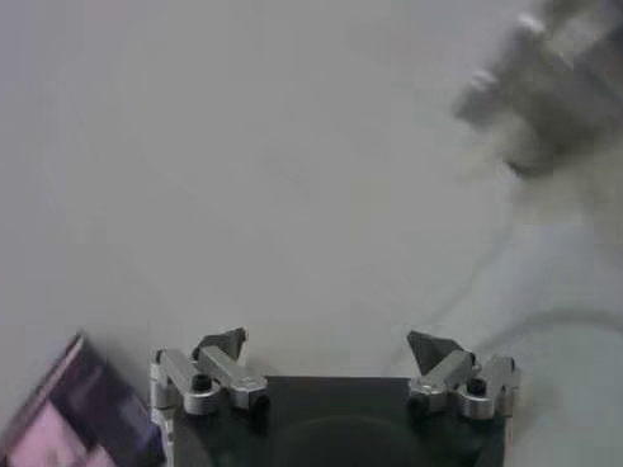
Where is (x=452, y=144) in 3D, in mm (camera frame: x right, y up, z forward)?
(219, 139, 649)

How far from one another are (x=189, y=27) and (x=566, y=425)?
737mm

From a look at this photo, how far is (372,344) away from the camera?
0.707m

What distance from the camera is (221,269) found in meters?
0.731

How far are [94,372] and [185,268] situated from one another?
25.5 centimetres

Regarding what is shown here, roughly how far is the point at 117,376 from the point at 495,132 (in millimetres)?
731

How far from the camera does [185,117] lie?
71.0cm

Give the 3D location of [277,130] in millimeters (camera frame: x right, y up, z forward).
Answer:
(-56, 170, 689)

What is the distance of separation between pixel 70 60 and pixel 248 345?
58.9cm

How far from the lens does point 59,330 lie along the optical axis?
0.796 metres

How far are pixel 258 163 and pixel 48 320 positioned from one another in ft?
1.688

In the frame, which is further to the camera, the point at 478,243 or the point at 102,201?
the point at 102,201

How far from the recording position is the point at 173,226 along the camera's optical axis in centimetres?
73.7

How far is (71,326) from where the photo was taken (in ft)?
2.594

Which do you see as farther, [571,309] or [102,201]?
[102,201]

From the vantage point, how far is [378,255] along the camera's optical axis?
68.8cm

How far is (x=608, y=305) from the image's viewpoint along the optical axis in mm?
390

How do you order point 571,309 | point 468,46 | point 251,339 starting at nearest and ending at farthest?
point 571,309, point 468,46, point 251,339

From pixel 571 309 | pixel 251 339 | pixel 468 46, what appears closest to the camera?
pixel 571 309

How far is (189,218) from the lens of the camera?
2.395 feet

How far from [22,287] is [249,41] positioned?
2.068 ft

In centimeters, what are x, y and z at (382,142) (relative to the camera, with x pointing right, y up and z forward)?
(11.3, 14.4, 66.5)

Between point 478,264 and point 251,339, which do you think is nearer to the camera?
point 478,264
